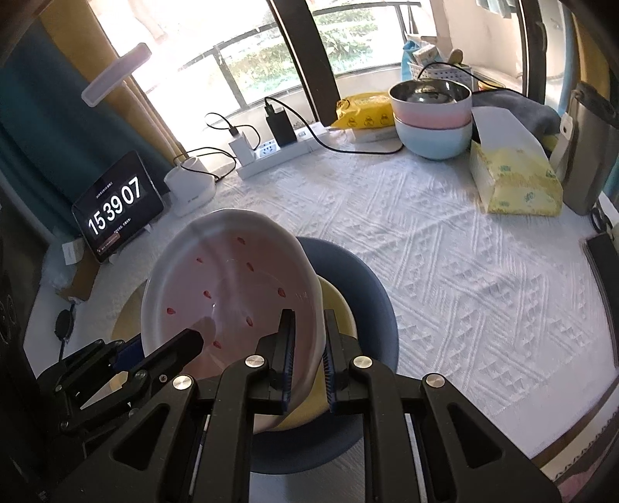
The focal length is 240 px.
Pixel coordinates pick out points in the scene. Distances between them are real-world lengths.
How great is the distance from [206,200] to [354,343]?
424mm

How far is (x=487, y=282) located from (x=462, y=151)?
0.189m

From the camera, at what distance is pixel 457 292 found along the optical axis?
186 mm

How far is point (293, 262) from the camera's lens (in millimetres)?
124

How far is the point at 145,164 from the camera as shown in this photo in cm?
41.9

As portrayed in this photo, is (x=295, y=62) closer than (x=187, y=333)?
No

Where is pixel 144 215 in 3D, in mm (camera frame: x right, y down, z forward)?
(-363, -83, 439)

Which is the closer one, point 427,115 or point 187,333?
point 187,333

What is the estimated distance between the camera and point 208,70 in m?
1.334

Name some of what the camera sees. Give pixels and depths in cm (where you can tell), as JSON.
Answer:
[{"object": "white tablecloth", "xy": [445, 251], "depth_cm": 21.4}, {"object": "blue plate", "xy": [368, 290], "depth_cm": 13.9}, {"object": "tissue pack", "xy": [515, 182]}, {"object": "yellow plate", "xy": [337, 305]}]

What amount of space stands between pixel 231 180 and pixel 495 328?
483 mm

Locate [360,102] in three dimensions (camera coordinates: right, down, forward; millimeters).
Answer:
(95, -260, 346)

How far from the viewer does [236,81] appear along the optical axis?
4.848ft

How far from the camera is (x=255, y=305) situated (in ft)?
0.515

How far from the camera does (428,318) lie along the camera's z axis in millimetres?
185

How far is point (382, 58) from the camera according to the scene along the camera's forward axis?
1462 millimetres

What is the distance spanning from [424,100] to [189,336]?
1.263ft
